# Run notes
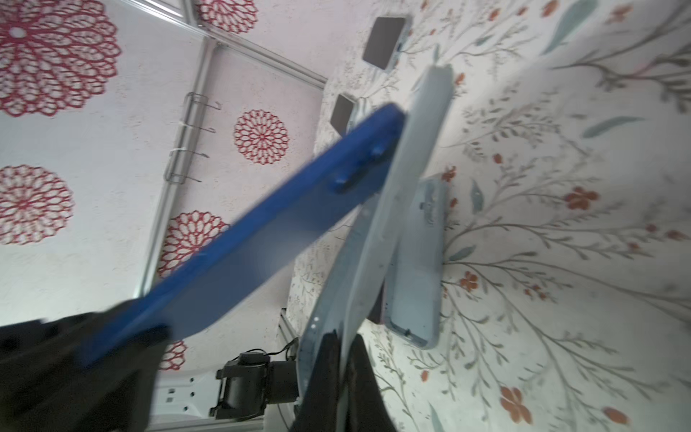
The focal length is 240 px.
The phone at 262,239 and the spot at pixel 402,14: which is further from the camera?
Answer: That would be the spot at pixel 402,14.
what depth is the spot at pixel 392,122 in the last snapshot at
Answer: 8.5 cm or so.
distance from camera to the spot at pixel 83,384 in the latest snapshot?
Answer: Around 7.8 cm.
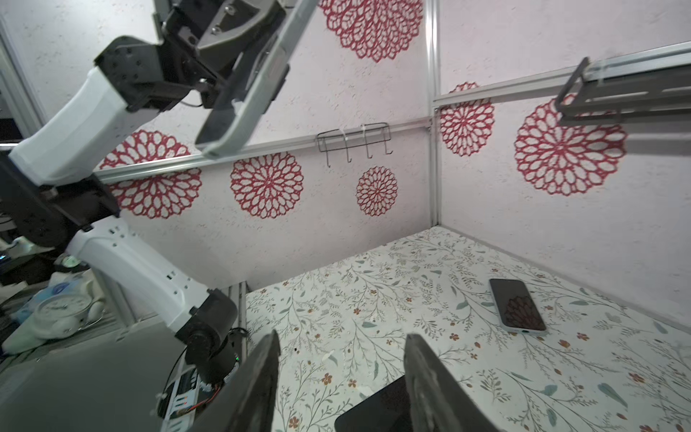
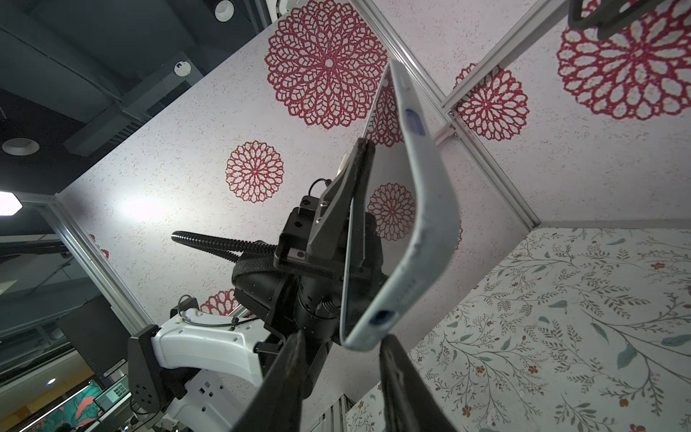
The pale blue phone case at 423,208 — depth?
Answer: 5.7 cm.
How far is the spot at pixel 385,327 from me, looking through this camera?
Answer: Close to 7.6 cm.
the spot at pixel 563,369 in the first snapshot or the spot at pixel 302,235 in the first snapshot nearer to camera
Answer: Pretty sure it's the spot at pixel 302,235 in the first snapshot.
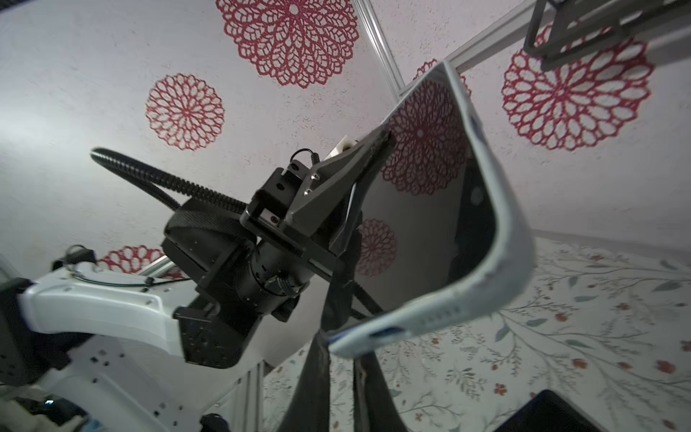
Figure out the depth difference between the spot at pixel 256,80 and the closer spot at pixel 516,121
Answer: Around 12.3 cm deeper.
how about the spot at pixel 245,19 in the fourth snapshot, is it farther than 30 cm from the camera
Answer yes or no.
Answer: Yes.
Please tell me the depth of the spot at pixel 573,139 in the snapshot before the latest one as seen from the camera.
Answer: Somewhere near 50.6 cm.
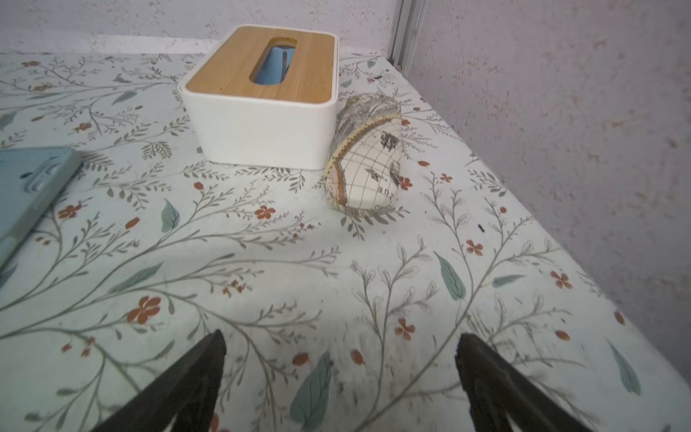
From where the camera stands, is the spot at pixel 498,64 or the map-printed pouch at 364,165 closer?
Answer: The map-printed pouch at 364,165, I think.
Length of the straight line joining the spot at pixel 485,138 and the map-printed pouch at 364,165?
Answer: The distance is about 24.9 cm.
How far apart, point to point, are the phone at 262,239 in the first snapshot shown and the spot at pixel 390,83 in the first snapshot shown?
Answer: They're about 37.4 cm apart.
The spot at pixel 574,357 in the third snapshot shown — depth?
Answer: Its depth is about 36.4 cm.
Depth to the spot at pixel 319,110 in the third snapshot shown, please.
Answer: That's 73.4 cm.
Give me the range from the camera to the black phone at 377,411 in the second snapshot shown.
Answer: About 35.2 cm.
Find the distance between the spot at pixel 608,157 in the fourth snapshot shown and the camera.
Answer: The depth is 41.8 cm.
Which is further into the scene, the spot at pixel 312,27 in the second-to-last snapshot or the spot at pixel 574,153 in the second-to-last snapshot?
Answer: Farther: the spot at pixel 312,27 in the second-to-last snapshot
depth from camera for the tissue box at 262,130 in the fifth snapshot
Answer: Close to 19.8 cm.
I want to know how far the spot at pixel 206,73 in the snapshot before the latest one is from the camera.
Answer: 60.3 cm from the camera.
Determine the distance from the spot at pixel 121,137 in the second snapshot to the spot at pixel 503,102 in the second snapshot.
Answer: The distance is about 81.8 cm.
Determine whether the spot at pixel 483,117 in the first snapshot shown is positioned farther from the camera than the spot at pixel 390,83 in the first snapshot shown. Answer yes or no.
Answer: No.
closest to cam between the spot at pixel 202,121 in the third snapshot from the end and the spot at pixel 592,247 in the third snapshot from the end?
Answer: Pretty sure it's the spot at pixel 592,247 in the third snapshot from the end.
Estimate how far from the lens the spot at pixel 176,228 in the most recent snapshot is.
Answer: I'd say 17.6 cm.
